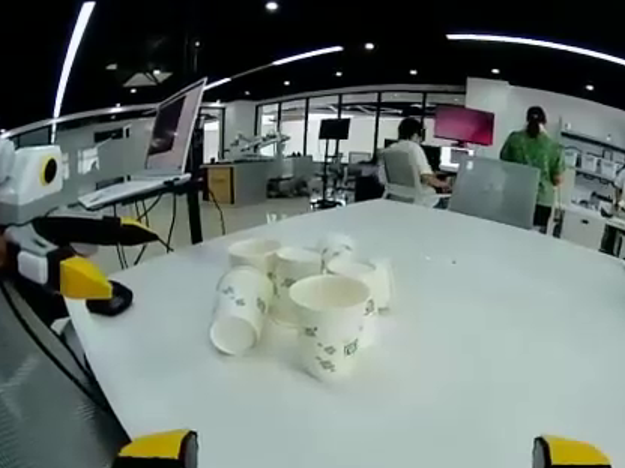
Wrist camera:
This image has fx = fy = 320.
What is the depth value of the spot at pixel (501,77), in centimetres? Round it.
412
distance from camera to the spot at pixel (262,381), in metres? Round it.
0.28
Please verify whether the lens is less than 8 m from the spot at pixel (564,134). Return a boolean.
True
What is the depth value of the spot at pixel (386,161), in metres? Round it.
2.41
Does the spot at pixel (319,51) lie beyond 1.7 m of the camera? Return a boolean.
True
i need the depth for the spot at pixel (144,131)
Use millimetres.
5535
